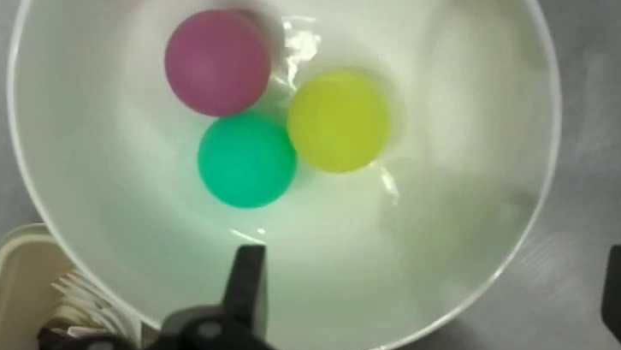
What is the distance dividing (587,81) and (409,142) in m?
0.077

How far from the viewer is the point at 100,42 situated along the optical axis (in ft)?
0.745

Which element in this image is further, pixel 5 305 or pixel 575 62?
pixel 5 305

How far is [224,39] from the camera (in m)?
0.227

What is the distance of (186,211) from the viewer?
0.875 ft

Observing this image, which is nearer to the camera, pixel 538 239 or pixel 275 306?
pixel 275 306

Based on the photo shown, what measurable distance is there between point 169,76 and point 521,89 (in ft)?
0.402

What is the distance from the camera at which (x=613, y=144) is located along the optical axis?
0.876 ft

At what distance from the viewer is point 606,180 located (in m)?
0.274

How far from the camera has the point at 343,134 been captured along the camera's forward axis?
0.239 metres

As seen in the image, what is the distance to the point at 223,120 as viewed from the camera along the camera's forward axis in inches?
9.58

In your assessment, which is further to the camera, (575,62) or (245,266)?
(575,62)

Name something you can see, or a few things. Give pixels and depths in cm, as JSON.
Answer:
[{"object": "green ball", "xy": [246, 161], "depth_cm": 23.9}, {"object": "pink ball", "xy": [217, 62], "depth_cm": 22.7}, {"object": "white bowl", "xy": [121, 157], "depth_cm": 25.2}, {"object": "yellow ball", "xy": [338, 121], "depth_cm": 23.8}]

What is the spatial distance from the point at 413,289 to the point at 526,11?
0.111 m

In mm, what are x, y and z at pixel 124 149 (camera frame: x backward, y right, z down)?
(-253, -75, -10)

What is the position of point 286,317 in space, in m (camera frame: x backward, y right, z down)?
(-0.254, -0.010, 0.058)

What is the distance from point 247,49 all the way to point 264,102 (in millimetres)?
33

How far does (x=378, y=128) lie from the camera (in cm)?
24.0
